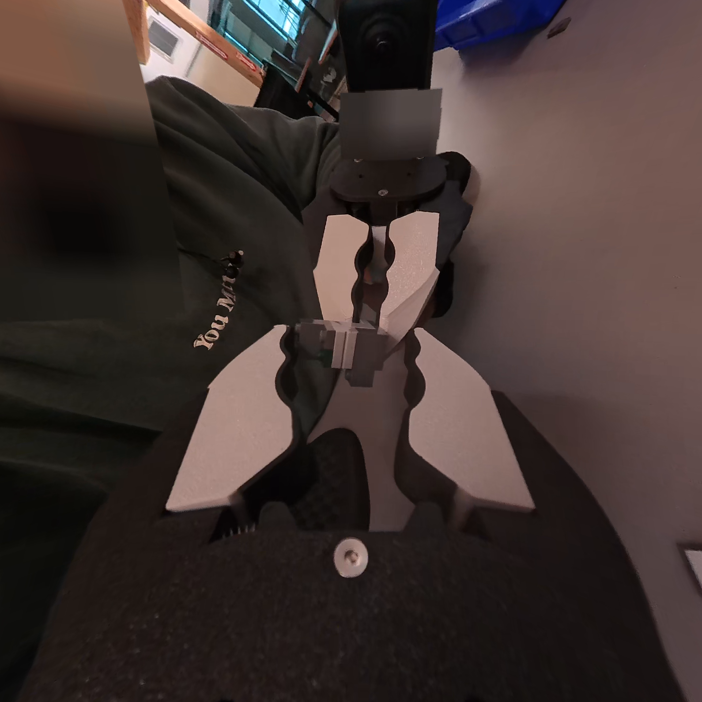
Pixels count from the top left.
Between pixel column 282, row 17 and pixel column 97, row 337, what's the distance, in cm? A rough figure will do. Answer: approx. 578 cm
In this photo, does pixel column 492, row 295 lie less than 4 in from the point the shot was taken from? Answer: no
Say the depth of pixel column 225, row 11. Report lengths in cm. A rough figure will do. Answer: approx. 392 cm
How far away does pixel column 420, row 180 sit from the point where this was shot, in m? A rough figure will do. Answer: approx. 0.17 m
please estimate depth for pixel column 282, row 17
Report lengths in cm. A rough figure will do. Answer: approx. 392 cm
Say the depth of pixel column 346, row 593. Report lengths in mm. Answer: approx. 45 mm
